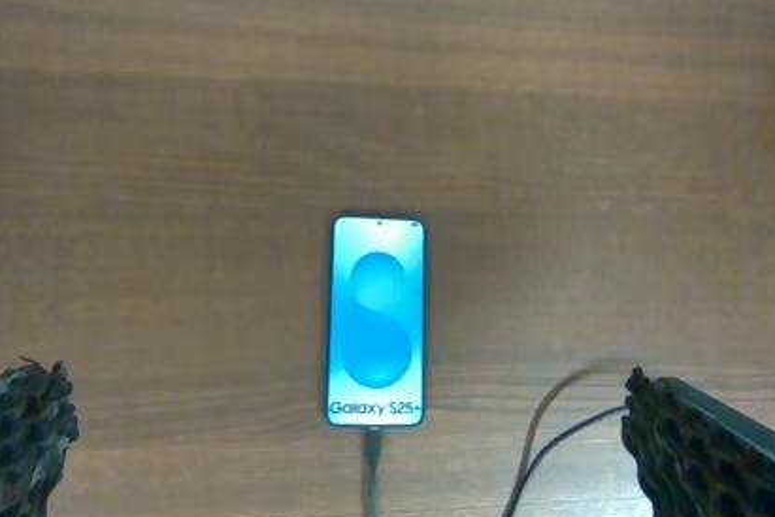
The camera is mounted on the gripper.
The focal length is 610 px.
distance from fingertips to the phone at pixel (379, 244): 39.3 centimetres
